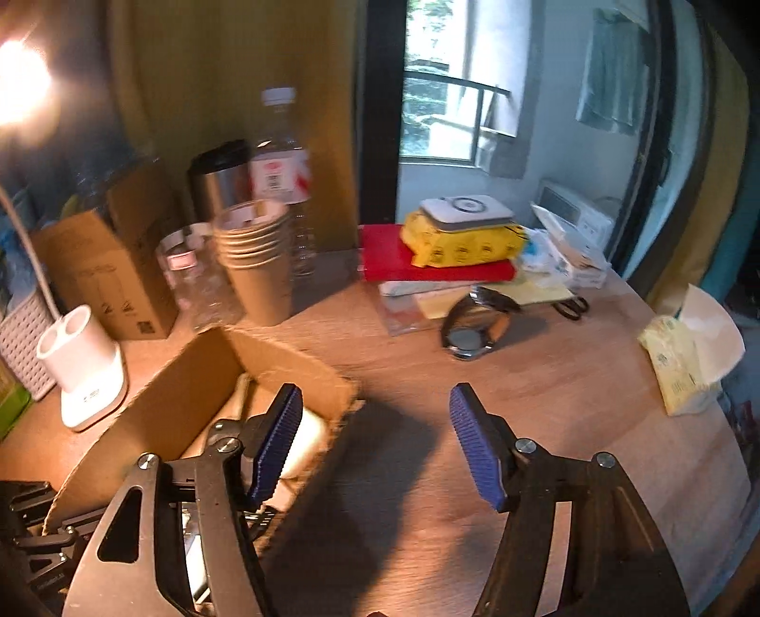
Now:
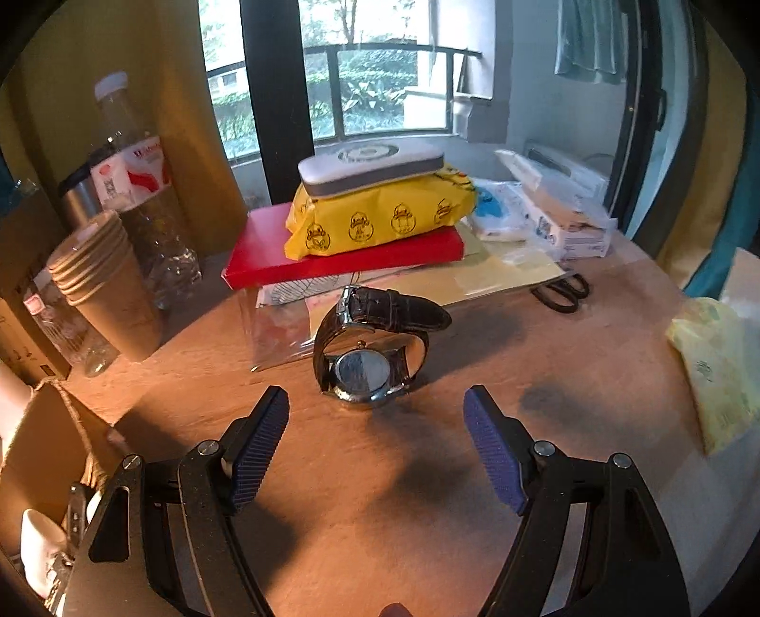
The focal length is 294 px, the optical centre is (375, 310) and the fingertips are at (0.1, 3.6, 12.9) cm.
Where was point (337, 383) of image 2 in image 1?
[452, 344]
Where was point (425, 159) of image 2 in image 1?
[503, 217]
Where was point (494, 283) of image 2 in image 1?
[530, 297]
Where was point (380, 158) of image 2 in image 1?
[478, 212]
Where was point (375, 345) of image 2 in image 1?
[469, 325]
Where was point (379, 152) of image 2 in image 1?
[476, 207]
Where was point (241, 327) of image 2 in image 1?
[369, 307]
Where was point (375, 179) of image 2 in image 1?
[475, 225]
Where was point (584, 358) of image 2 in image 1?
[584, 346]
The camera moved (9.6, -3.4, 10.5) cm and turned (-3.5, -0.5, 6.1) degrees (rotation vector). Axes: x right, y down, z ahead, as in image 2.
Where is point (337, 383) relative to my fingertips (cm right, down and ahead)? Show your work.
In image 1: (452, 344)
Lens distortion: small
With the camera's turn undone = (452, 344) rotated by (3.5, 0.5, -6.1) degrees = (457, 318)
Disparity in x = 457 − 337 = 120 px
Pixels from centre = 457 − 375 = 82 px
Depth = (focal length × move right − pixels from centre × move ahead) ÷ disparity = (294 × 9.6 − 82 × 10.5) ÷ 120 = (2822.4 − 861) ÷ 120 = 1961.4 ÷ 120 = 16.3 cm
Right of the camera = (x − centre x) × depth ÷ focal length = (337 − 375) × 16.3 ÷ 294 = -2.1 cm
Down from the camera = (y − centre y) × depth ÷ focal length = (383 − 310) × 16.3 ÷ 294 = 4.0 cm
From the fingertips = (right, down, depth) − fingertips = (-2.1, 4.0, 16.3) − (0.1, 3.6, 12.9) = (-2.2, 0.4, 3.4) cm
Between the fingers? no
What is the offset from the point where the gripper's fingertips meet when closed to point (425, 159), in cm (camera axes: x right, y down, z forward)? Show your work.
In image 1: (503, 217)
Lens distortion: too large to triangulate
Depth by eye ≈ 17.3 cm
Right of the camera ≈ 3.3 cm
Down from the camera ≈ -10.0 cm
From the fingertips = (right, down, depth) − fingertips = (3.3, -10.0, 17.3) − (0.1, 3.6, 12.9) = (3.2, -13.6, 4.4) cm
Between the fingers? no
